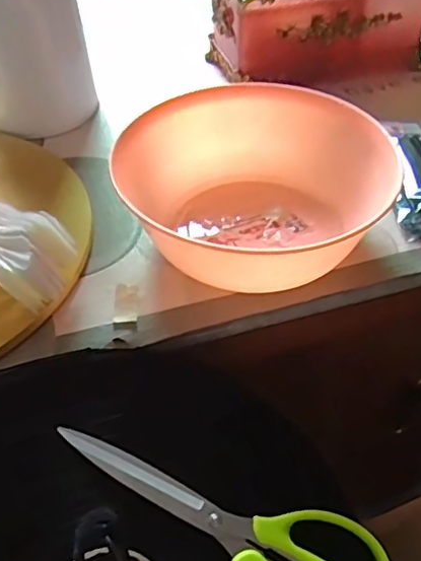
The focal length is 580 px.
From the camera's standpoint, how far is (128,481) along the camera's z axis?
0.394 metres

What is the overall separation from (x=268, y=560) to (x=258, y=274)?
23.1cm

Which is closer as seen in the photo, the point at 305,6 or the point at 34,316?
the point at 34,316

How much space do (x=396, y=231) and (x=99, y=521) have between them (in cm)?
37.3

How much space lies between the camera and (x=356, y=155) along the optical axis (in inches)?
21.53

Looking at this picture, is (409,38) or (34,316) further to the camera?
(409,38)

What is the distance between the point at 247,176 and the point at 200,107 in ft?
0.262

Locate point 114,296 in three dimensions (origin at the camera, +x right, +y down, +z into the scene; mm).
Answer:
(-83, 15, 500)

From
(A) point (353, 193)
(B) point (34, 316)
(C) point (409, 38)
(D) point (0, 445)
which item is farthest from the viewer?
(C) point (409, 38)

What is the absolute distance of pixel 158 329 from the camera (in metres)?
0.486

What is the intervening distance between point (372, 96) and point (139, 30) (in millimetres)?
381

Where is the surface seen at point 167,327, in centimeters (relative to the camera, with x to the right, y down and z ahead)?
(-3.6, 4.0, 48.8)

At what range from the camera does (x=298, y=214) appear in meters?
0.577

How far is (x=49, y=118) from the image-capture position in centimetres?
69.9

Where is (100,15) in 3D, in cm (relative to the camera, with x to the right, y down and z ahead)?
(-16.9, -40.7, 93.3)

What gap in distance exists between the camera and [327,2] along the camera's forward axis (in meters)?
0.707

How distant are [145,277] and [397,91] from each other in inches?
17.67

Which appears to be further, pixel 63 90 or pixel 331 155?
pixel 63 90

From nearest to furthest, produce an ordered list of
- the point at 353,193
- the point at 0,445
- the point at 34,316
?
1. the point at 0,445
2. the point at 34,316
3. the point at 353,193

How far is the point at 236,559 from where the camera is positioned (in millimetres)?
373

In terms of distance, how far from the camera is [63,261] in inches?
18.97

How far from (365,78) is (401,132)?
181 millimetres

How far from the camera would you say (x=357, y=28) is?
0.740 m
